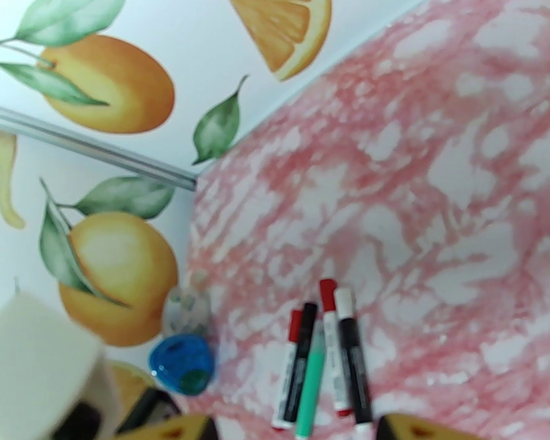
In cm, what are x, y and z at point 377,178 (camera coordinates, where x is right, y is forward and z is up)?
(10.5, 41.9, 4.4)

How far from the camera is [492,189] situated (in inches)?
11.75

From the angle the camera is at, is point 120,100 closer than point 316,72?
No

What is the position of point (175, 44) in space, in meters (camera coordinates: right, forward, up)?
(-0.151, 0.560, 0.262)

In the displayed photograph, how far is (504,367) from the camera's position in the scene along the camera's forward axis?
0.248 m

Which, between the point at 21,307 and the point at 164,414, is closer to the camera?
the point at 21,307

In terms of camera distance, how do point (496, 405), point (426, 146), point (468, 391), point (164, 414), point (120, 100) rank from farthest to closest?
point (120, 100) → point (426, 146) → point (468, 391) → point (496, 405) → point (164, 414)

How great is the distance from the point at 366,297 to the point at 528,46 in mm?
287

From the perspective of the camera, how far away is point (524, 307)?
24.9cm

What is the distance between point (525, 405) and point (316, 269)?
27.9 centimetres

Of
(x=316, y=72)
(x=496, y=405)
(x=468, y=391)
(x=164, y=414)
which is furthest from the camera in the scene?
(x=316, y=72)

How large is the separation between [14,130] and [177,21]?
1.513ft

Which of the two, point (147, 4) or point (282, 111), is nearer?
point (147, 4)

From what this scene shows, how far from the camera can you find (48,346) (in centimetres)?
8.2

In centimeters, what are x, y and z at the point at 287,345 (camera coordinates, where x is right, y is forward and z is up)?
(1.2, 44.0, -13.7)

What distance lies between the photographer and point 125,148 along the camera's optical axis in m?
0.830

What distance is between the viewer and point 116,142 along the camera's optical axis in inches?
31.92

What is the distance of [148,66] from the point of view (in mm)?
606

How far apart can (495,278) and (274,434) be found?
311 millimetres

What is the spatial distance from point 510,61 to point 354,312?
284 millimetres

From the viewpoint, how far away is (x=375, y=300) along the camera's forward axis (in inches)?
14.69

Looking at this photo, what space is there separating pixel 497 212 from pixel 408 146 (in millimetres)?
129

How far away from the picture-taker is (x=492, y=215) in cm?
29.3
